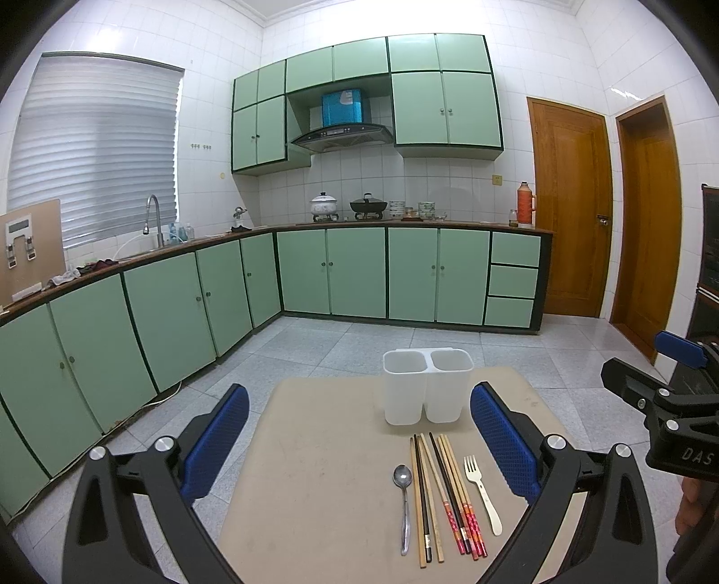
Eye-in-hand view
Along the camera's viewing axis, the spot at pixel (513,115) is 1.7 metres out.
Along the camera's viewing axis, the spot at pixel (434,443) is 0.4 metres out.
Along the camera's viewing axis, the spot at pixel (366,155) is 2.2 metres out.
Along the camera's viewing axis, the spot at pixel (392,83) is 1.5 metres out.
